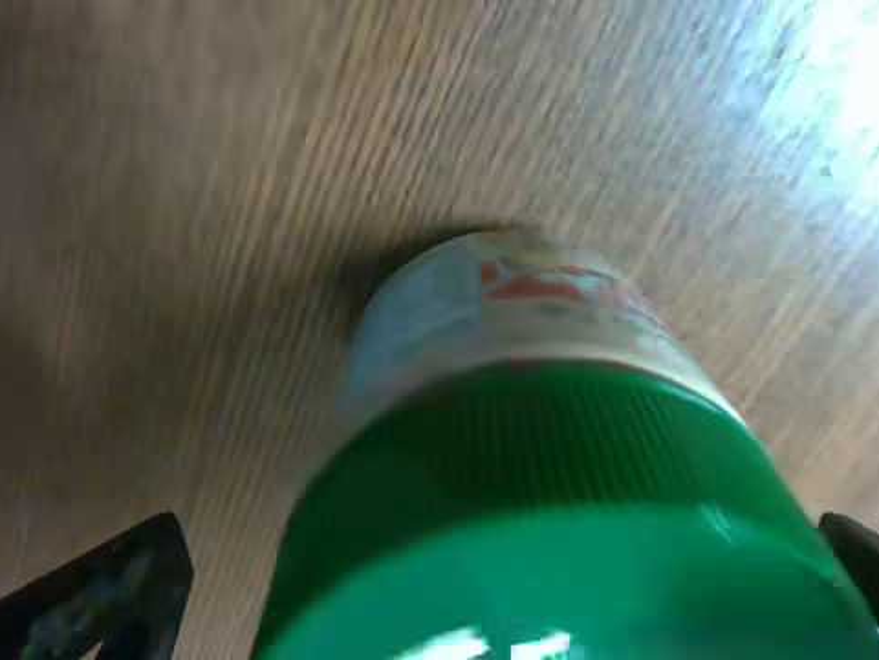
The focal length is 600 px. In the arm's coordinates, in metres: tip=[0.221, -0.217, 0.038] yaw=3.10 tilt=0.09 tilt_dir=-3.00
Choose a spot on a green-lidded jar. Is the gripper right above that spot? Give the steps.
Green-lidded jar: pixel (548, 514)
Spot straight below the gripper: (489, 396)
Error right in the picture ≈ 0.000 m
Error up in the picture ≈ 0.037 m (measured in the arm's xy plane; from this camera angle, the point appears below the landing spot)
Picture right, in the arm's axes = (cos(yaw), sin(yaw)) = (cos(3.10), sin(3.10)) = (-0.999, 0.042)
Picture up, in the arm's axes = (-sin(yaw), cos(yaw)) = (-0.042, -0.999)
Move = error right · picture right + error up · picture up = 0.000 · (-0.999, 0.042) + 0.037 · (-0.042, -0.999) = (-0.002, -0.037) m
Target = tip + move = (0.221, -0.217) + (-0.002, -0.037) = (0.219, -0.254) m
Distance to move = √((-0.002)² + (-0.037)²) = 0.037 m
Lined up (within 0.02 m)? 0.037 ≥ 0.02, so no
